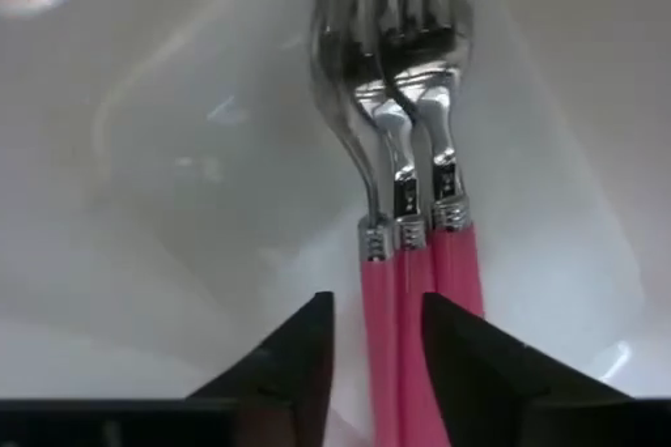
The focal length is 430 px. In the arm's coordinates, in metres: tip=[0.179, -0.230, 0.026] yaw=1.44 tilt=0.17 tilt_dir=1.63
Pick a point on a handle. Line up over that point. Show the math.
Handle: at (377, 269)
Spot straight below the gripper: (373, 293)
Offset right in the picture ~ 0.001 m
Offset up in the picture ~ 0.007 m
Picture right, in the arm's axes = (cos(yaw), sin(yaw)) = (cos(1.44), sin(1.44)) = (0.130, 0.991)
Picture up, in the arm's axes = (-sin(yaw), cos(yaw)) = (-0.991, 0.130)
Move = offset right * picture right + offset up * picture up = 0.001 * (0.130, 0.991) + 0.007 * (-0.991, 0.130) = (-0.007, 0.002) m
Goal = tip + move = (0.179, -0.230) + (-0.007, 0.002) = (0.172, -0.228) m
Length of the move = sqrt((-0.007)**2 + 0.002**2) = 0.007 m
Lined up already (within 0.02 m)? 0.007 < 0.02, so yes
